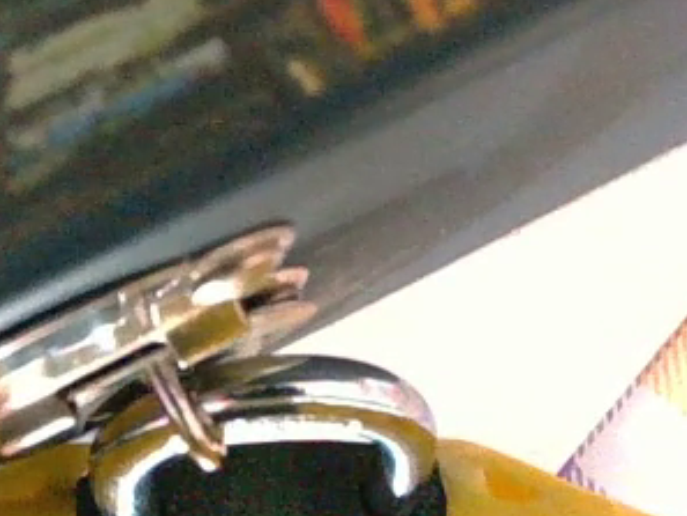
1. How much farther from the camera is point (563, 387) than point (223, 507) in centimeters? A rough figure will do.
Roughly 53 cm farther from the camera.
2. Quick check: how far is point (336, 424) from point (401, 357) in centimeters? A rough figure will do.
They're about 36 cm apart.
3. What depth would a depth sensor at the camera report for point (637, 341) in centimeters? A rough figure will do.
The camera is 65 cm from point (637, 341).
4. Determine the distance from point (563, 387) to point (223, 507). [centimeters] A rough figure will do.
It's about 55 cm.
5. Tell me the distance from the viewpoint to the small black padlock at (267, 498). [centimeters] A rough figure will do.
I'd say 8 cm.
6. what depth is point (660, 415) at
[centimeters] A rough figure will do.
The depth is 76 cm.
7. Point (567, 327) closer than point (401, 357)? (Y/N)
N.
